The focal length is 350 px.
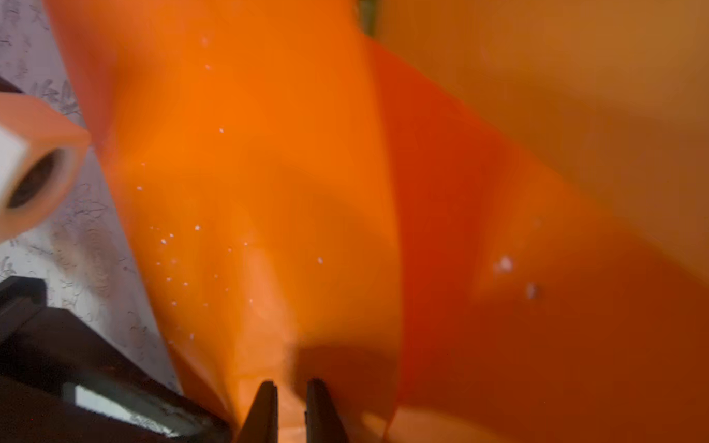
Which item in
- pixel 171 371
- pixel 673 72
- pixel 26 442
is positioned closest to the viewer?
pixel 673 72

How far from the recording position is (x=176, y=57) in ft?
0.269

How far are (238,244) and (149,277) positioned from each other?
0.051m

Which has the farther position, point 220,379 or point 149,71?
point 220,379

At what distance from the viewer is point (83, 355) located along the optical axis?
0.106m

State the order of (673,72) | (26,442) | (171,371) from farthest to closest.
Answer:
(171,371) > (26,442) > (673,72)

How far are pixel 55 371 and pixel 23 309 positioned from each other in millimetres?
26

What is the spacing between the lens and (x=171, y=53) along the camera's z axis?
82 mm

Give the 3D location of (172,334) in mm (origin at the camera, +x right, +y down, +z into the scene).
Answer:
(-67, 39, 120)

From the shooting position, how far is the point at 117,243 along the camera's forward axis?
14.9 centimetres

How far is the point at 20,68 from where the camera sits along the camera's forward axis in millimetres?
165

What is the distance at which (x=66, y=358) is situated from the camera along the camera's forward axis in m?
0.102

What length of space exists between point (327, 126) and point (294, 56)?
0.016 meters

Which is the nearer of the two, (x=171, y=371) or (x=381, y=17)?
(x=381, y=17)

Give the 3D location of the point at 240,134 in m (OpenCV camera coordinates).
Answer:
(-0.028, -0.020, 0.081)

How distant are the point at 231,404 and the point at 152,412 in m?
0.027

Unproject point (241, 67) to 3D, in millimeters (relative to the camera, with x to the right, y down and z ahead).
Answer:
(-27, -34, 77)

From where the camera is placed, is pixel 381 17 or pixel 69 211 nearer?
pixel 381 17

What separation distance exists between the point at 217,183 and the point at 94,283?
133 millimetres

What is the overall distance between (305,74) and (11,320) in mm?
125

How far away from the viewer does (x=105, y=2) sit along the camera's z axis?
8.7cm

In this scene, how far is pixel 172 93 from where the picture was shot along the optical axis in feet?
0.277

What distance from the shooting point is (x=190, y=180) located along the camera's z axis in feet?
0.300
